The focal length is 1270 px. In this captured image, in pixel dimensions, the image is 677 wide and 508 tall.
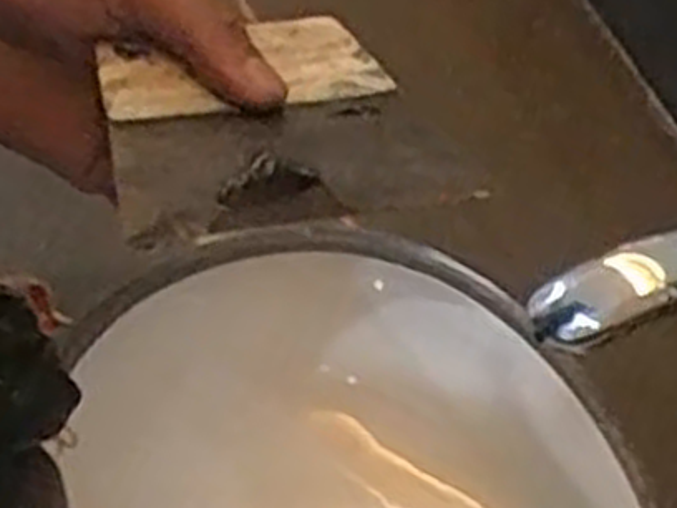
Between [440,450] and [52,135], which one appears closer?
[52,135]

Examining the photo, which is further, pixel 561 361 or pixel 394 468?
pixel 394 468

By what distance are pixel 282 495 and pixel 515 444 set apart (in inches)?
6.36

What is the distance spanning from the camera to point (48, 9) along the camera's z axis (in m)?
0.41

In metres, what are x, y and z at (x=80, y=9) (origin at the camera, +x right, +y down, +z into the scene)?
(-0.080, -0.076, 0.406)

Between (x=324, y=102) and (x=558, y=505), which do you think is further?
(x=558, y=505)

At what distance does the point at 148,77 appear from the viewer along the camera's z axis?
15.81 inches

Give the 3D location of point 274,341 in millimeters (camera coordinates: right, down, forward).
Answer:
(-43, 58, 852)

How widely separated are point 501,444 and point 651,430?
0.18m

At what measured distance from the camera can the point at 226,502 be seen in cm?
84.3

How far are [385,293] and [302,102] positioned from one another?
0.43 m

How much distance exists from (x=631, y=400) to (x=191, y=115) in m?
0.40

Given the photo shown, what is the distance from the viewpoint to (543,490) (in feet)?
2.79

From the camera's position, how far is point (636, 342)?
717 millimetres

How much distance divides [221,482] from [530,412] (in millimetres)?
211

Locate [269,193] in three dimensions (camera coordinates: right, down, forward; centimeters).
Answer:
(-1.9, -1.7, 36.1)

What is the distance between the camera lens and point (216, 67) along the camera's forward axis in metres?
0.39

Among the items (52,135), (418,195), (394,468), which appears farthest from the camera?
(394,468)

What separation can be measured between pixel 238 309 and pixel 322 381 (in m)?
0.07

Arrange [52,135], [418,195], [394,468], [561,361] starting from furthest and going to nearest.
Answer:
1. [394,468]
2. [561,361]
3. [52,135]
4. [418,195]

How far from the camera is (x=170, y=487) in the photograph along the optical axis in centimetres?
83.8

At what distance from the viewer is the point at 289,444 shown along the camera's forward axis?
855 mm

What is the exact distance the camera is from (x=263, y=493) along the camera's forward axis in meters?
0.85
